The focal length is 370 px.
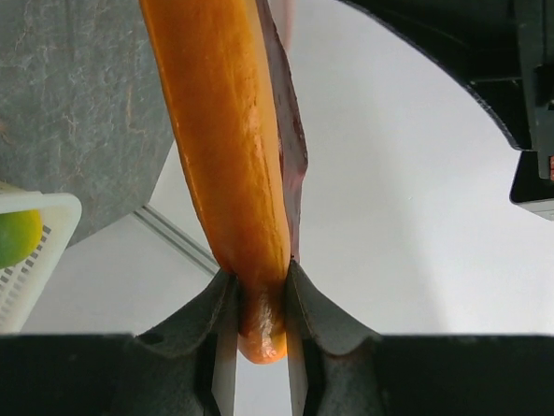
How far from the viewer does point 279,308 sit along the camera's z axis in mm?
127

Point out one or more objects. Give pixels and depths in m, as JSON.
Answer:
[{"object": "white slatted basket", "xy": [26, 208], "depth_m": 0.268}]

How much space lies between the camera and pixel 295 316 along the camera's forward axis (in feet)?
0.28

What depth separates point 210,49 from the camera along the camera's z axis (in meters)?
0.09

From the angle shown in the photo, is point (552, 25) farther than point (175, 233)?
No

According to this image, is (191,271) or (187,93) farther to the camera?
(191,271)

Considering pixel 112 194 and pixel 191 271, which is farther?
pixel 191 271

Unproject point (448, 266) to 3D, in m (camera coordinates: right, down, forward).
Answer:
(0.283, 0.097, 0.607)

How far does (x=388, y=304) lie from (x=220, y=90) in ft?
2.16

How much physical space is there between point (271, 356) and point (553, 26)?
0.13m

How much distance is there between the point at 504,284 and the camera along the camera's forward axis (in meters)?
0.59

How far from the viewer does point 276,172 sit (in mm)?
108

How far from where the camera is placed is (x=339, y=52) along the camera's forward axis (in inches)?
20.87

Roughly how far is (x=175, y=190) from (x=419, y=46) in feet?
2.17

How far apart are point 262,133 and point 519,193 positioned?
143 mm

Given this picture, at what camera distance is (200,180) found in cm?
10.4

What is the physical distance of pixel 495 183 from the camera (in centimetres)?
53.2

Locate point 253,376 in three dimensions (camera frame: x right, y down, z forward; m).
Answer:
(-0.041, 0.296, 0.635)
